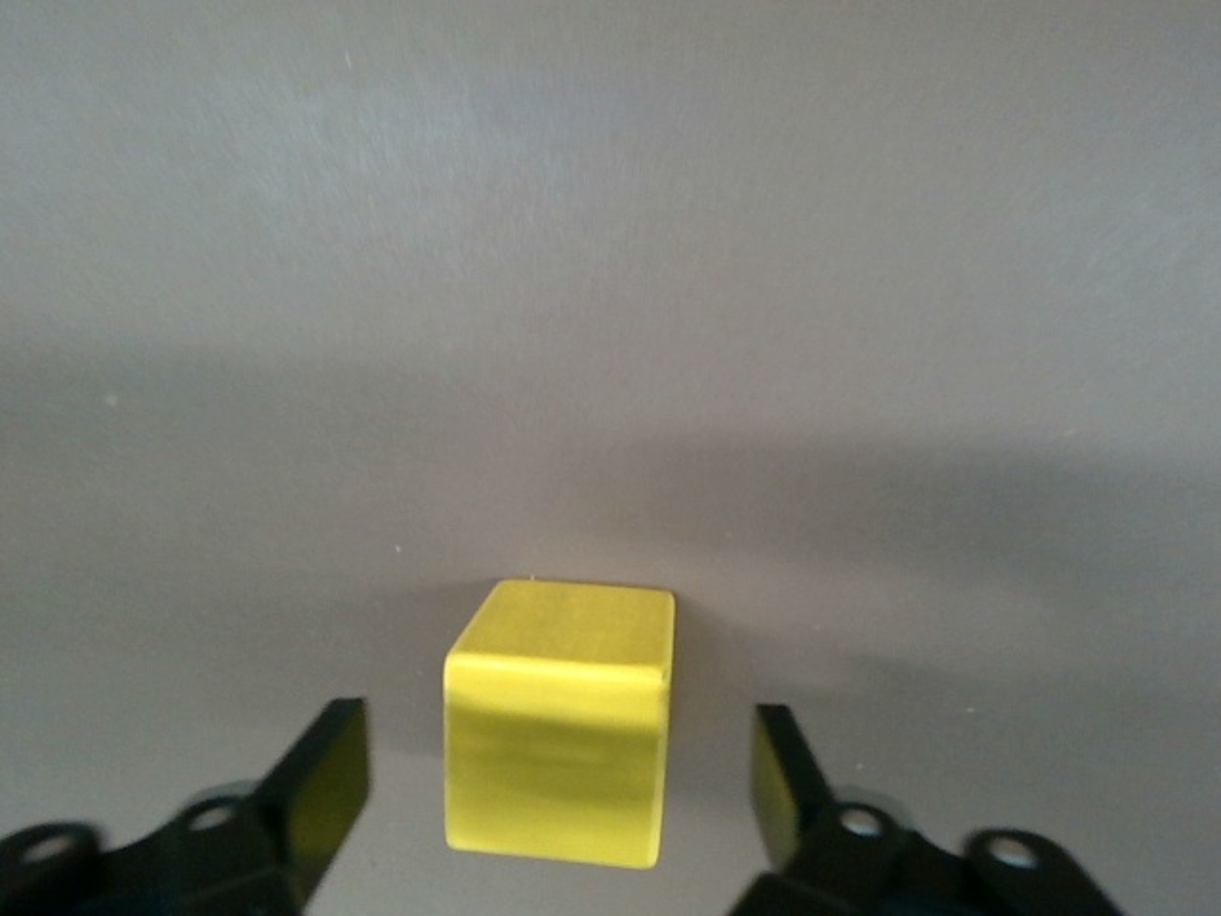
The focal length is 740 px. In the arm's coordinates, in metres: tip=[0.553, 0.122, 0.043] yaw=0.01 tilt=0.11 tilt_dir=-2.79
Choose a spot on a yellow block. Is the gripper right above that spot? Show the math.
Yellow block: pixel (558, 672)
Going straight down, the gripper lands at: (566, 729)
Gap right in the image ≈ -0.001 m
Gap up in the image ≈ 0.016 m
Image right, in the arm's axes = (cos(yaw), sin(yaw)) = (cos(0.01), sin(0.01)) = (1.000, 0.010)
Image up, in the arm's axes = (-sin(yaw), cos(yaw)) = (-0.010, 1.000)
Move = gap right × image right + gap up × image up = -0.001 × (1.000, 0.010) + 0.016 × (-0.010, 1.000) = (-0.001, 0.016) m
Goal = tip + move = (0.553, 0.122) + (-0.001, 0.016) = (0.552, 0.138) m
Distance to move = √((-0.001)² + 0.016²) = 0.016 m
Lined up (within 0.02 m)? 0.016 < 0.02, so yes
